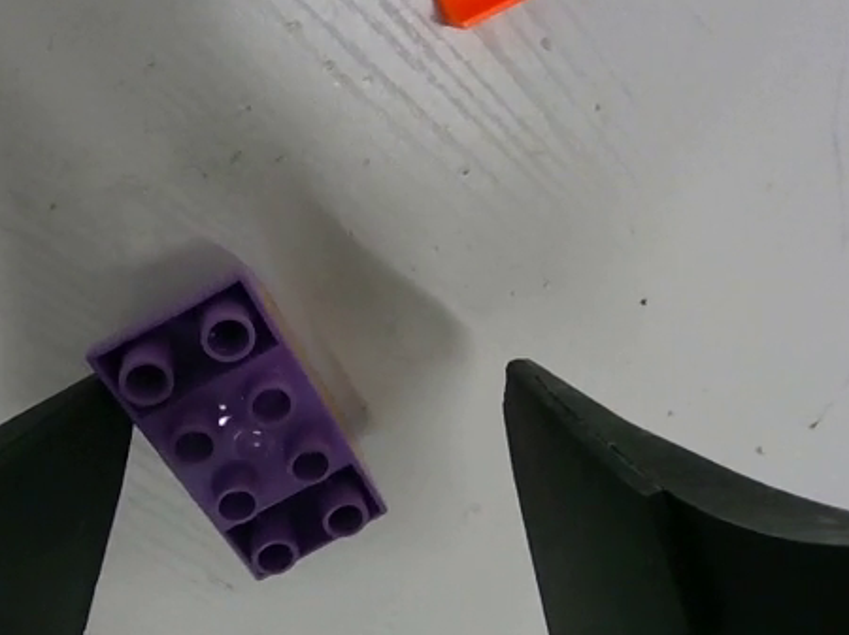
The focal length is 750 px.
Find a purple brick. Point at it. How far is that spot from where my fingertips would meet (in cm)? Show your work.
Where the fingertips would meet: at (317, 380), depth ≈ 14.9 cm
Purple brick: at (208, 377), depth ≈ 13.3 cm
Ahead = object depth − fingertip depth = 13.3 − 14.9 = -1.6 cm
Right of the fingertips ≈ -1.9 cm
Down from the fingertips ≈ -0.2 cm
Straight-line distance = √(ahead² + right² + down²) = √((-1.6)² + (-1.9)² + (-0.2)²) = 2.5 cm
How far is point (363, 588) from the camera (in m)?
0.189
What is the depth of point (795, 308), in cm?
18.5
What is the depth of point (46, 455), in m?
0.106
